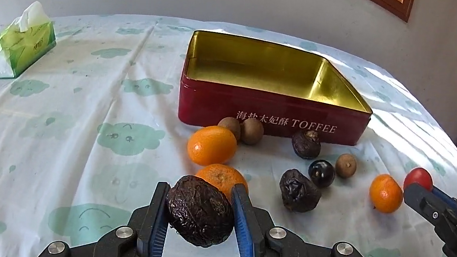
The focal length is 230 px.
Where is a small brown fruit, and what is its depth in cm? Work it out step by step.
Pixel: (251, 128)
Endpoints: (252, 118), (252, 144)
Span in pixels = 144 − 118 = 26 px
True span ≈ 2.6 cm
Distance from the camera = focal length × true span ÷ span in pixels = 230 × 2.6 ÷ 26 = 23.0 cm
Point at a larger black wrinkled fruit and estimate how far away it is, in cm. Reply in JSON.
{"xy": [199, 212], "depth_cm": 9.5}
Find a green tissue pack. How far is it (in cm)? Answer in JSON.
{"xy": [28, 38], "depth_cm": 28.4}
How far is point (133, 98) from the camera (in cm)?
25.9
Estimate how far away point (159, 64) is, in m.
0.34
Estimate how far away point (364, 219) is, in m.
0.17
